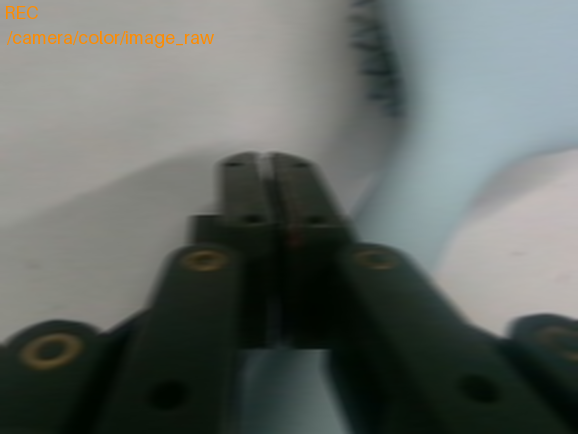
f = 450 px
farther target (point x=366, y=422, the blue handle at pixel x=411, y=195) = the blue handle at pixel x=411, y=195
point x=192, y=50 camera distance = 113 millimeters
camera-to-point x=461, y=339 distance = 61 millimeters
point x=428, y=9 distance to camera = 92 millimeters
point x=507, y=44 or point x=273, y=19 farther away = point x=273, y=19
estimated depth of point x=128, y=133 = 108 millimeters
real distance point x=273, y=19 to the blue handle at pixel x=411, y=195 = 60 millimeters
